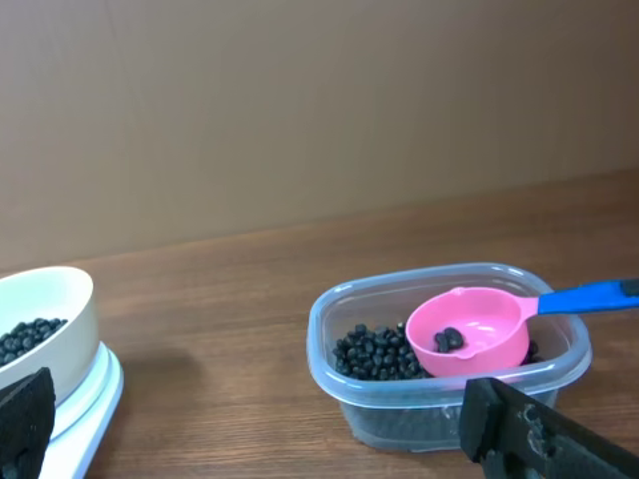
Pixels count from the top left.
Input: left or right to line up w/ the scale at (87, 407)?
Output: Left.
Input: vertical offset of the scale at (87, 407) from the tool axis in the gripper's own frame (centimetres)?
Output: Down: 18.5 centimetres.
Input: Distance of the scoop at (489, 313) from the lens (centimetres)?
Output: 30.1 centimetres.
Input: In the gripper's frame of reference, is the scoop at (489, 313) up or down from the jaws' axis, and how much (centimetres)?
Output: Down: 10.1 centimetres.
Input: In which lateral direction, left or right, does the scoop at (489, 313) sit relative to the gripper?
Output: Right.
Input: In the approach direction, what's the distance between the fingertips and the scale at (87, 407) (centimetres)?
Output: 17.4 centimetres.
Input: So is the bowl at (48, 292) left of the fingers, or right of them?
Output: Left.
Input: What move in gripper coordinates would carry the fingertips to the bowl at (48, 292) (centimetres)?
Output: Left: 20.8 centimetres, down: 14.5 centimetres and forward: 27.8 centimetres.
